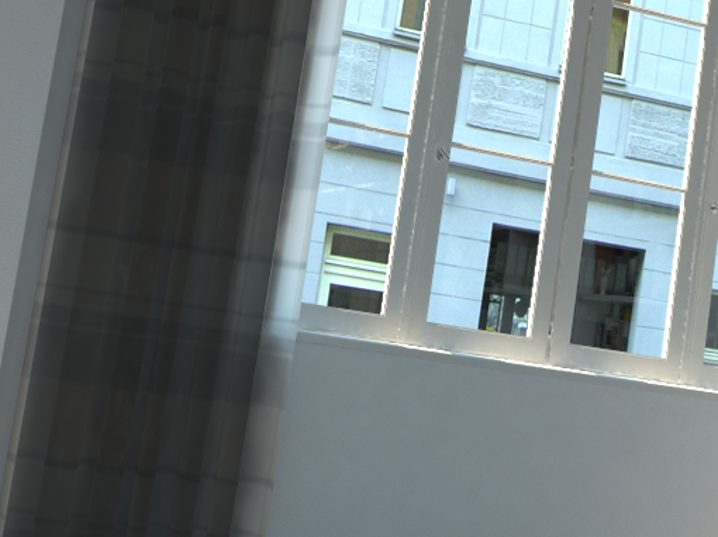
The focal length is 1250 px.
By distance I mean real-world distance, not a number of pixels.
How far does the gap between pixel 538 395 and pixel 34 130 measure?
72.4 inches

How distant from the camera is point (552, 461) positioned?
4.19m

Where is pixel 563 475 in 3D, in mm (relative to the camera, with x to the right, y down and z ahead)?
(672, 680, 4202)

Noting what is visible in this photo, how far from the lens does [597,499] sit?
13.9 feet

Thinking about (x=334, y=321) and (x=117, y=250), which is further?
(x=334, y=321)

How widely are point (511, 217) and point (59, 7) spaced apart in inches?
65.4

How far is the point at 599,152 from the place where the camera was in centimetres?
435

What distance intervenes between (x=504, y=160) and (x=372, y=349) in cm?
81

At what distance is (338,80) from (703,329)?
1594 mm

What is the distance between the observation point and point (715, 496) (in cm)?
440

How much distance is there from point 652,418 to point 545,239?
70 cm

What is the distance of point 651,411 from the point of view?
4.31m

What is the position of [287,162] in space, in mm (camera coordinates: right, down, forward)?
(-214, -320, 3732)

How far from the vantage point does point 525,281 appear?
426 cm

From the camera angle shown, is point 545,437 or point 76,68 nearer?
point 76,68

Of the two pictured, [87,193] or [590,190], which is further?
[590,190]

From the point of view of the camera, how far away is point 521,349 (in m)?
4.25

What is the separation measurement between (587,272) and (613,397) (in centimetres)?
43

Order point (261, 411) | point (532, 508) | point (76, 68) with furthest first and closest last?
point (532, 508), point (261, 411), point (76, 68)

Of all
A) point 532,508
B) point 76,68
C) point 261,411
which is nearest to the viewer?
point 76,68

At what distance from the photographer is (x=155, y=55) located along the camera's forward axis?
3.70 meters

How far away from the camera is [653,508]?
14.2 ft

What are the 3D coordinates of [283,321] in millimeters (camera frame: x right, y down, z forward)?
(-231, 160, 3832)
